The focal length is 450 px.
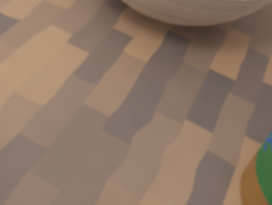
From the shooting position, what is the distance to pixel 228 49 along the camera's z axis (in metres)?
0.281

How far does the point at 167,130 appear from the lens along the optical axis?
0.217 metres

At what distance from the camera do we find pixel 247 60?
0.912ft

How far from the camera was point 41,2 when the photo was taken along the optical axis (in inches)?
10.39

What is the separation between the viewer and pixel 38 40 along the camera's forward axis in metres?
0.237
